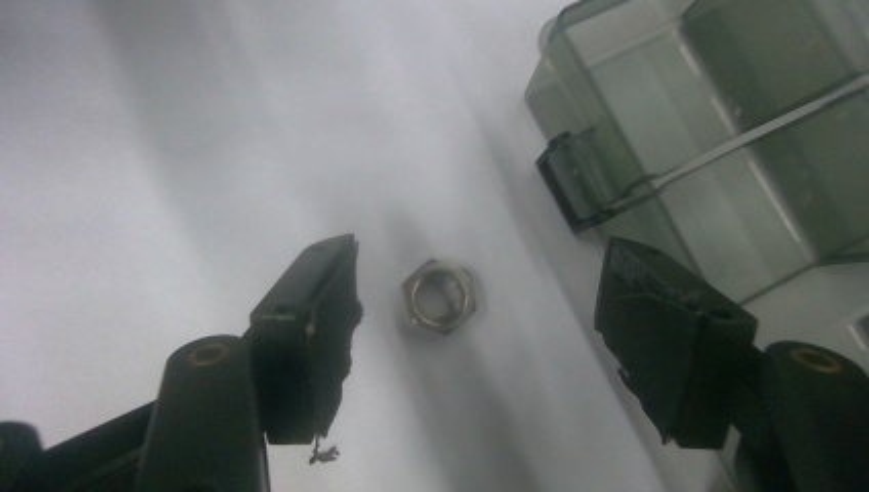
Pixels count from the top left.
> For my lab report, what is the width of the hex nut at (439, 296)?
A gripper closing on the hex nut at (439, 296) needs an opening of about 19 millimetres.
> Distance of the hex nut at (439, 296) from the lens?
The hex nut at (439, 296) sits 130 millimetres from the camera.
